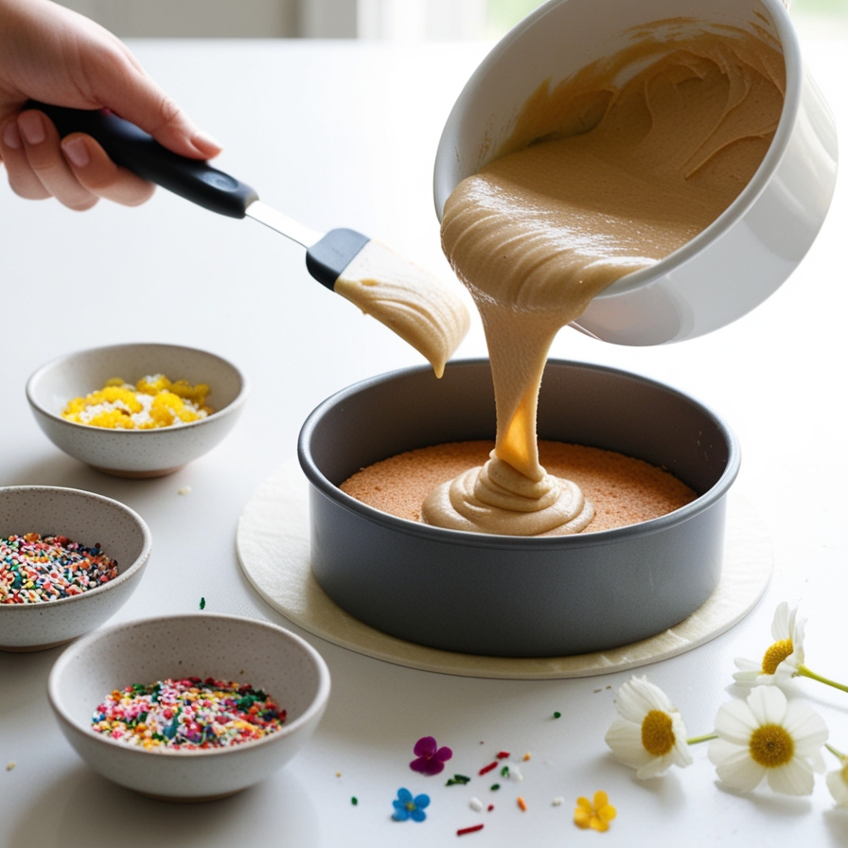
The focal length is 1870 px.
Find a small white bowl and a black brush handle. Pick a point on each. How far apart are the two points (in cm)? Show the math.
Small white bowl: at (189, 659), depth ≈ 74.3 cm
Black brush handle: at (154, 159), depth ≈ 92.0 cm
Gap across the image ≈ 22.7 cm
Depth gap = 92.0 - 74.3 = 17.7 cm
Distance = √(gap across the image² + depth gap²) = √(22.7² + 17.7²) = 28.8 cm
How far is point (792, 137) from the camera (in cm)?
70.5
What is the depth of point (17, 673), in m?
0.777
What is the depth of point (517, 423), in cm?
84.4
